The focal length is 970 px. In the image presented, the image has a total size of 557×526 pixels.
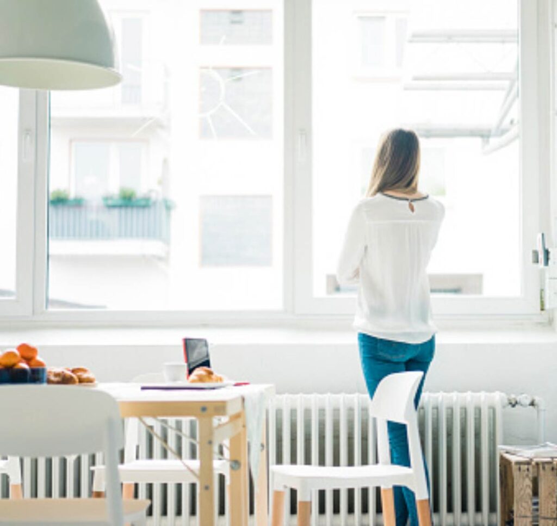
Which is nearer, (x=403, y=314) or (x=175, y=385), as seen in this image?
(x=175, y=385)

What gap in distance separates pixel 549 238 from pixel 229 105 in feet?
4.54

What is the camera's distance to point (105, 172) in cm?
385

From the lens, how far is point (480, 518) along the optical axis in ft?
11.5

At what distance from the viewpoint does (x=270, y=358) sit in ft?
11.9

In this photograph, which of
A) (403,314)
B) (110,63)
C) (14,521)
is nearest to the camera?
(14,521)

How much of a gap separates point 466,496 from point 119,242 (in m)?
1.64

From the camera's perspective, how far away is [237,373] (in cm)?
362

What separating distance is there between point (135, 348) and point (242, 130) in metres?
0.99

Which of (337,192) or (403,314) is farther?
(337,192)

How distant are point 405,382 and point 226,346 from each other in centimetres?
100

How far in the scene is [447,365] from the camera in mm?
3635

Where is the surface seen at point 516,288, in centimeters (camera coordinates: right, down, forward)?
(96, 10, 394)

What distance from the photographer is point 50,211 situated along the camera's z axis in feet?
12.9

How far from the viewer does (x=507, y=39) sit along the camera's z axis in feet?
13.1

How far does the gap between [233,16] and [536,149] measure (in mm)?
1335

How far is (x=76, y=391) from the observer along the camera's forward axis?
6.63 feet

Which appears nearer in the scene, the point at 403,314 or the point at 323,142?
the point at 403,314

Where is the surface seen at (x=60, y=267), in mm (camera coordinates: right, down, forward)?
(-875, 20, 3910)

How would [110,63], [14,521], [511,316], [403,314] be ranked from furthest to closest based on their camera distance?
[511,316] > [403,314] > [110,63] > [14,521]

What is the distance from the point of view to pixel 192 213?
3.90m

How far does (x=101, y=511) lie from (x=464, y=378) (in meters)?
1.79

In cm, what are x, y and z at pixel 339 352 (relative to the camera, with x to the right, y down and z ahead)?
(23, 33, 362)
